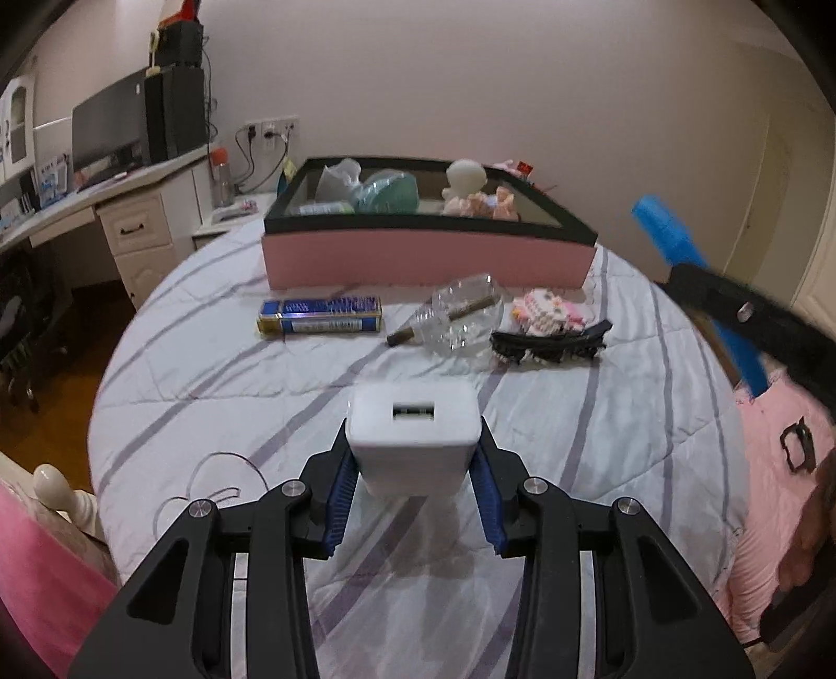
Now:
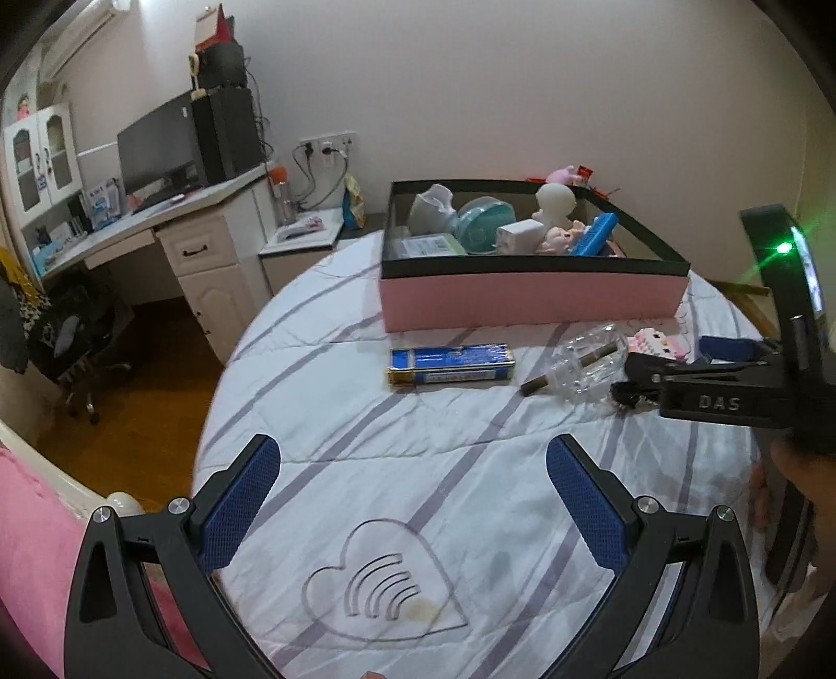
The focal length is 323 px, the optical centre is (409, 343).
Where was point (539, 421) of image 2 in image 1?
[400, 371]
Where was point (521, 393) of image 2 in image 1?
[387, 344]
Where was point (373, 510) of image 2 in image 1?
[221, 444]
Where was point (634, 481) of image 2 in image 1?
[508, 435]
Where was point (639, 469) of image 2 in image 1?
[514, 426]
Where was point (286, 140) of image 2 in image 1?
[231, 123]
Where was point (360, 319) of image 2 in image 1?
[249, 278]
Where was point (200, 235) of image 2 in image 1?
[137, 214]
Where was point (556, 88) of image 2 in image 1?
[505, 86]
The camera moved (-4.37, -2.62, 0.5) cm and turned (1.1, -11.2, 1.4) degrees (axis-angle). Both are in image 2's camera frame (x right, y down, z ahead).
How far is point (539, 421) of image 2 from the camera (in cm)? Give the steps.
Match in image 1: (400, 371)
Lens distortion: too large to triangulate
Estimated depth ≈ 16.8 cm
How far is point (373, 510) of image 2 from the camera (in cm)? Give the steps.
Match in image 1: (221, 444)
Lens distortion: too large to triangulate
Estimated depth ≈ 13.7 cm
